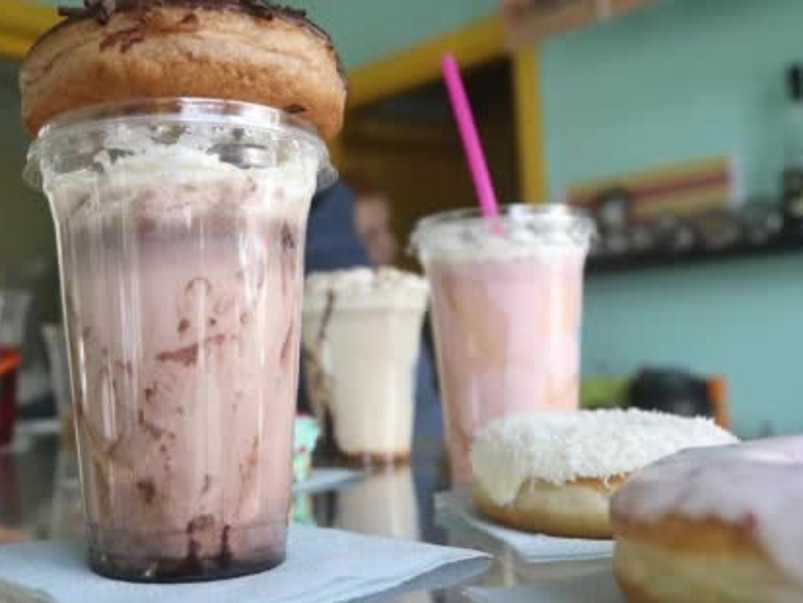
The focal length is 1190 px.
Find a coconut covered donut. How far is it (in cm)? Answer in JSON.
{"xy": [572, 463], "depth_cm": 45.9}
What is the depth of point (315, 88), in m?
0.43
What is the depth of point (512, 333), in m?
0.59
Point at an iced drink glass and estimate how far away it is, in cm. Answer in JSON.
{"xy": [183, 325], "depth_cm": 41.6}
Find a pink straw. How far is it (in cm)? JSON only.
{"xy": [469, 137], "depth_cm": 61.0}
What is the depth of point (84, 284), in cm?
42.6
